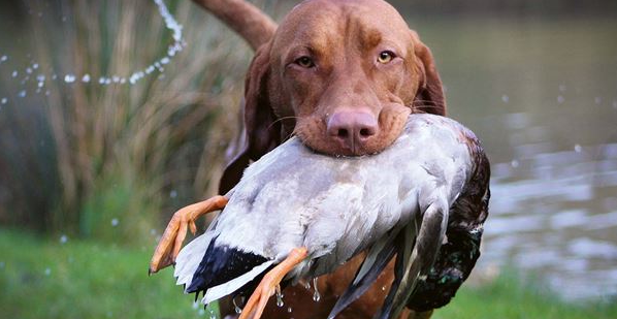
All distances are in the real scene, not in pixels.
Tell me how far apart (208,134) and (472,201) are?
14.7 ft

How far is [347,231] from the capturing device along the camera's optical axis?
2.44 metres

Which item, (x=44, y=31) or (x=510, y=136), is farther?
(x=510, y=136)

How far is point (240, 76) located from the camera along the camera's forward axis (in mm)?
7071

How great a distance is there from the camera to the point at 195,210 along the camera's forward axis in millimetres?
2520

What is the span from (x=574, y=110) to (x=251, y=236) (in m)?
9.34

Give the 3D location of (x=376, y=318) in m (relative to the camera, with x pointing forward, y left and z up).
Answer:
(2.71, -0.17, -0.41)

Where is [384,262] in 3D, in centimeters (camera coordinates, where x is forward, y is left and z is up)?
(262, -19, -26)

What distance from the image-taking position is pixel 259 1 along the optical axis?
7.09 metres

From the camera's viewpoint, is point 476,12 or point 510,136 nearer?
point 510,136

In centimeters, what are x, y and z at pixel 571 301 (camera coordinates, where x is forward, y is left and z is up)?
(588, -147, -80)

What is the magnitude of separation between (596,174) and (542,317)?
12.2ft

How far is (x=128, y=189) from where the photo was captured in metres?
6.89

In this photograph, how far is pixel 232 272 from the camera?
2.34 m

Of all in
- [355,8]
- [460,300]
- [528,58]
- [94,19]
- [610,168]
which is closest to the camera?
[355,8]

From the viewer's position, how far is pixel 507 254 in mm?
7075

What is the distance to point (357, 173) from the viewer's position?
254 cm

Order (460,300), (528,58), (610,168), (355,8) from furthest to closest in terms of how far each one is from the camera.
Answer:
(528,58) > (610,168) > (460,300) > (355,8)

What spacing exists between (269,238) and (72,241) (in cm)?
481

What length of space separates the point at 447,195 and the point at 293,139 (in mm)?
486

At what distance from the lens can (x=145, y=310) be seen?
5.61 metres

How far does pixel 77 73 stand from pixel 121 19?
1.48 ft

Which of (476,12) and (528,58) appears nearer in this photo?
(528,58)
